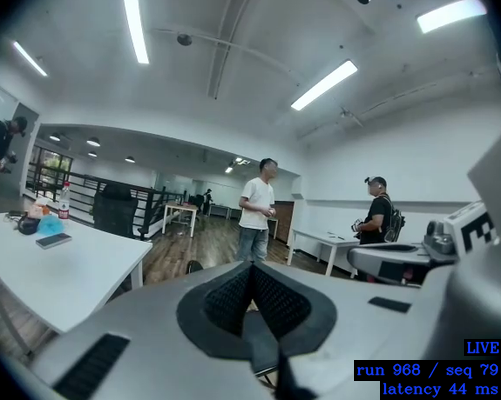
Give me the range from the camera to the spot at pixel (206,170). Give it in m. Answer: Its depth is about 5.81 m.
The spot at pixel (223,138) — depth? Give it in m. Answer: Close to 2.82 m.
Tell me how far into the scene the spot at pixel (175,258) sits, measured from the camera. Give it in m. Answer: 1.91 m from the camera.
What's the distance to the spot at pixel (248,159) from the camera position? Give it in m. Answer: It's roughly 3.14 m from the lens.
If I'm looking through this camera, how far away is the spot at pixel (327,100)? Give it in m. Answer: Approximately 2.01 m.
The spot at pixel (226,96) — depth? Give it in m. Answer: It's roughly 2.62 m from the lens.
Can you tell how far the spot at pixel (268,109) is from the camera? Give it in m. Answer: It's roughly 2.90 m from the lens.
